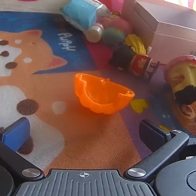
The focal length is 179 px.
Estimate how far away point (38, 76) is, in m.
0.219
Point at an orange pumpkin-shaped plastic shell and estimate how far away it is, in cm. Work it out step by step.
Location: (102, 94)
Opposite edges: (74, 89), (129, 102)
Apparent size = sqrt((129 - 74)**2 + (102 - 89)**2) = 57 px
Real size ~ 5.7 cm
Depth = focal length * real size / apparent size = 179 * 5.7 / 57 = 17.9 cm
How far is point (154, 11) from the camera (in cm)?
39.9
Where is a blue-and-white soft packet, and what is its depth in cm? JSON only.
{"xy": [80, 12], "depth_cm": 31.5}
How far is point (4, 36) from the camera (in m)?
0.284
